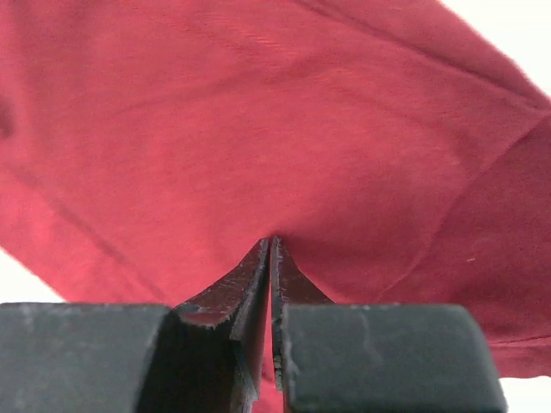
(1) What distance is the spot at (x=405, y=246) from the camera at in cm?
Solution: 13.9
(2) What is the distance between the camera and the spot at (x=414, y=123) in cm?
Solution: 11.7
(3) Is the spot at (x=165, y=51) more than 30 cm from where the picture was taken? (Y/N)
Solution: N
(4) Estimate the distance from the camera to the spot at (x=257, y=243). I need it in cm.
Solution: 13.6
(5) I want to know how far the spot at (x=350, y=181) is from the camera. I need it in cm.
Solution: 13.3
(6) Find the distance between the spot at (x=485, y=90) and the camera. I need it in cm.
Solution: 10.5
(7) What distance is the spot at (x=510, y=40) from the camera at in cm?
Solution: 9.9
